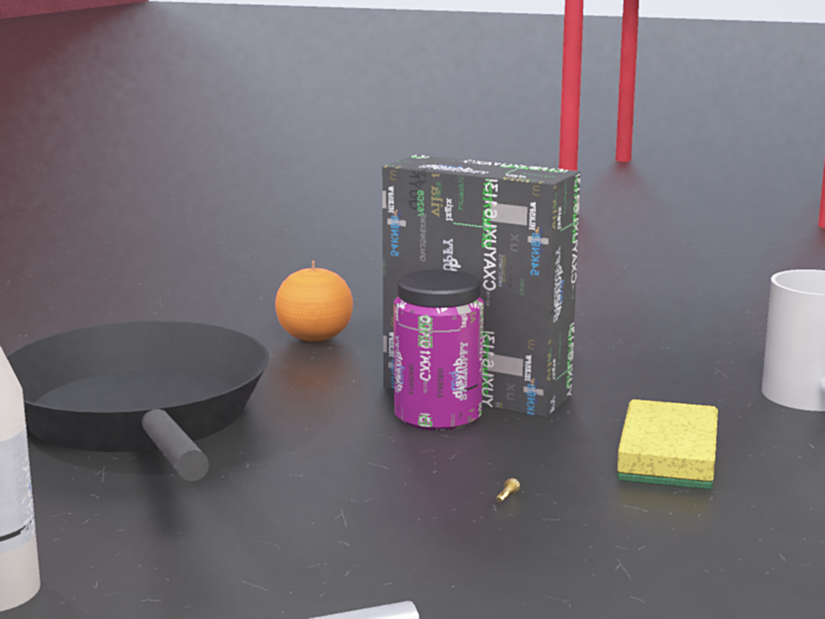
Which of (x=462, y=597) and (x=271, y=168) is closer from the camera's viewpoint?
(x=462, y=597)

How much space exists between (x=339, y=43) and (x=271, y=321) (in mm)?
2931

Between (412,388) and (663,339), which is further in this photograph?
(663,339)

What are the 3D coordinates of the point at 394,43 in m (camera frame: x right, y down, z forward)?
(-0.060, -0.857, 4.222)

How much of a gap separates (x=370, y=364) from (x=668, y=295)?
0.413 metres

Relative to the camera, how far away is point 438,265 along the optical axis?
1168 millimetres

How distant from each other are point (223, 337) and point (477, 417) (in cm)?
27.0

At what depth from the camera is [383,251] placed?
119.2 cm

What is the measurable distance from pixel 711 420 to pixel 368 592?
364mm

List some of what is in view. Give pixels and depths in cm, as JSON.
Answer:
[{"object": "sponge", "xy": [669, 444], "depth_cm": 103.4}, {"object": "bolt", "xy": [509, 489], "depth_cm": 99.8}]

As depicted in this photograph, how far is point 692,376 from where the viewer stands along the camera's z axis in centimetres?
125.9

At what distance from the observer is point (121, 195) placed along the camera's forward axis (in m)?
2.031

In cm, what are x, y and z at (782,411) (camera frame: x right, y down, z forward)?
(33.1, 9.1, 117.4)

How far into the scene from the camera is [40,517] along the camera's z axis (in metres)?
0.969

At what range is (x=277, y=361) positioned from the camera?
1.299m

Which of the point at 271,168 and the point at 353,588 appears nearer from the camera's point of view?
the point at 353,588

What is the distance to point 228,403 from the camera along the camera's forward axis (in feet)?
3.629

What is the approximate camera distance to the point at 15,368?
117.9cm
